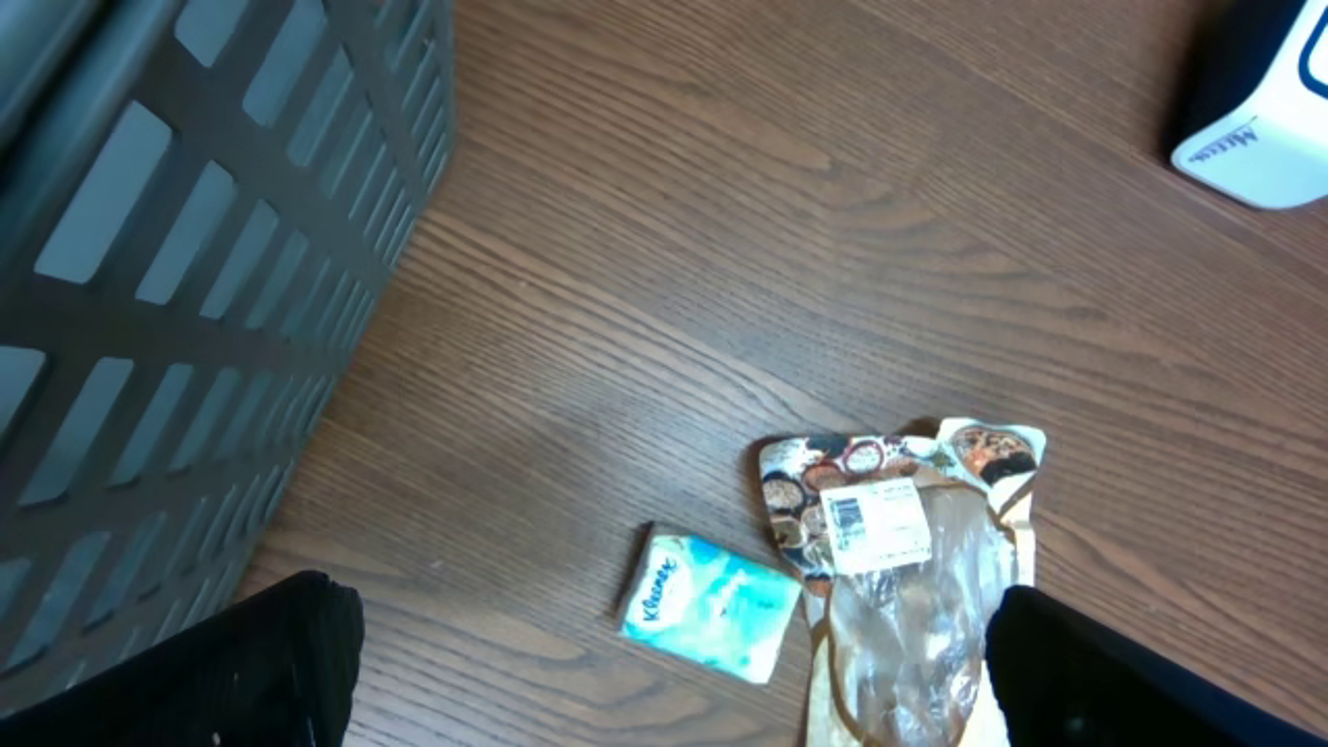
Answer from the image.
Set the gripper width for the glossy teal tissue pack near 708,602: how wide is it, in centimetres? 5.2 centimetres, roughly.
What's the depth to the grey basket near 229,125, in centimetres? Its depth is about 12.5 centimetres.
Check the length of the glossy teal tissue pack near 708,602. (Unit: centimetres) 7.4 centimetres.
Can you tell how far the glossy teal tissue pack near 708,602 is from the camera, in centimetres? About 30.9 centimetres.
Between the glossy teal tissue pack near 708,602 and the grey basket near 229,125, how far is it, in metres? Close to 0.259 metres.
